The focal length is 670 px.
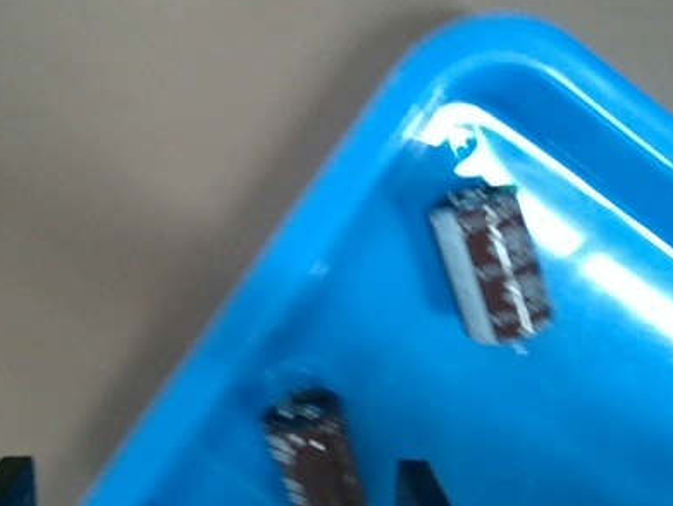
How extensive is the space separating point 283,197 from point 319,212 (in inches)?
1.38

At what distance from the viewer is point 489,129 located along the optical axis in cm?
23.1

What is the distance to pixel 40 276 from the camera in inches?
9.01

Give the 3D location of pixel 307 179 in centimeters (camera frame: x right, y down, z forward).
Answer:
(-1.1, -2.5, 23.1)

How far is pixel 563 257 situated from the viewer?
0.802ft

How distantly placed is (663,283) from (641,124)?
7.3 cm

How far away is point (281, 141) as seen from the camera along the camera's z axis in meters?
0.23

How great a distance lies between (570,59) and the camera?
7.77 inches

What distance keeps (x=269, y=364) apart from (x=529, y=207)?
0.349 feet

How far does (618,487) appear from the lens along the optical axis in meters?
0.27

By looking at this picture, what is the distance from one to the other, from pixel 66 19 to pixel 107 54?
0.02 meters

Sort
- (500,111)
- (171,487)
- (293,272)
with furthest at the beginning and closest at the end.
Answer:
(171,487) > (500,111) > (293,272)

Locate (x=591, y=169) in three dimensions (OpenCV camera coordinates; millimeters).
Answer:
(85, -28, 235)

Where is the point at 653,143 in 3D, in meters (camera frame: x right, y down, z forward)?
(0.092, -0.032, 0.206)

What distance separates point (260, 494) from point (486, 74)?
0.561 ft

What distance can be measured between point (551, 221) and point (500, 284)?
41mm

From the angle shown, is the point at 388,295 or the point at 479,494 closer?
the point at 388,295

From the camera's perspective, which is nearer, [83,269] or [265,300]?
[265,300]

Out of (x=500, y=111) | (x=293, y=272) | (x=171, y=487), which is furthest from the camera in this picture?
(x=171, y=487)

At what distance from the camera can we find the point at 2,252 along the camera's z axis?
22.5cm

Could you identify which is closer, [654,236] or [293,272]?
[293,272]

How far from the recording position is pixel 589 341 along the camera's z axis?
253 millimetres

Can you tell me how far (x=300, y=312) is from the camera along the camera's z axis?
23.8cm
